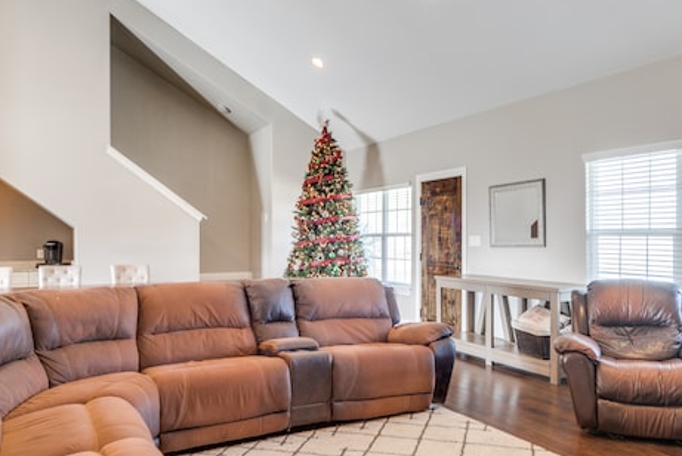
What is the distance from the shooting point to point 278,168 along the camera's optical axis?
325 inches

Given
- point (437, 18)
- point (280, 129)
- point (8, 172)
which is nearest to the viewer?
point (437, 18)

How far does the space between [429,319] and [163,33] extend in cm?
540

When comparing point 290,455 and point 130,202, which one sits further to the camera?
point 130,202

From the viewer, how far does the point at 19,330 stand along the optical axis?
284 centimetres

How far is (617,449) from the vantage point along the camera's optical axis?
9.74 feet

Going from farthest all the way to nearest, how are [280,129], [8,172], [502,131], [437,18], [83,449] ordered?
[280,129] > [8,172] > [502,131] > [437,18] > [83,449]

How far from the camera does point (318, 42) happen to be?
19.6 ft

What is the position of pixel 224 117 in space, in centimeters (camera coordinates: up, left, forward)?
(190, 199, 922)

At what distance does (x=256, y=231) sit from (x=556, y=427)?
6487 mm

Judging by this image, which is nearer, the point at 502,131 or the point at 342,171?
the point at 502,131

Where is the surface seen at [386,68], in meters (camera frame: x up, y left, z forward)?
(1.77, -0.52, 5.82)

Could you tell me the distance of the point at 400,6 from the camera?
188 inches

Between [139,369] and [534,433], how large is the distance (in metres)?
2.57

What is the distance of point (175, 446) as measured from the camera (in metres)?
3.04

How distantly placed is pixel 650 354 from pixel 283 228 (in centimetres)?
578

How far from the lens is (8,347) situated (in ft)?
8.78

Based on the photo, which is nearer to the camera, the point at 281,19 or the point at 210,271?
the point at 281,19

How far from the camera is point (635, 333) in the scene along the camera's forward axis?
143 inches

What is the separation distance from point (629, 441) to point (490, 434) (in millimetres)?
846

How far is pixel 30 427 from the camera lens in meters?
2.31

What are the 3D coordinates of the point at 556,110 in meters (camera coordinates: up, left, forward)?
(1.16, -2.13, 5.00)

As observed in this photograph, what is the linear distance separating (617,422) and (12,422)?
3.23 meters
